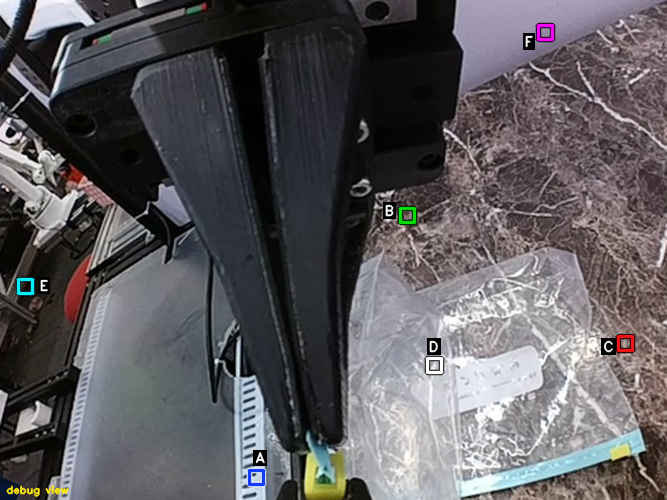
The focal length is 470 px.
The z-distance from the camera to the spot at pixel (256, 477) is 426 mm.
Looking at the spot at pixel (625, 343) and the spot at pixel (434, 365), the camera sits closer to the spot at pixel (625, 343).
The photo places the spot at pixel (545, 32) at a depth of 574 mm.
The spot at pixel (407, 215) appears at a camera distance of 535 mm.
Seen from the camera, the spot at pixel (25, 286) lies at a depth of 3268 mm.
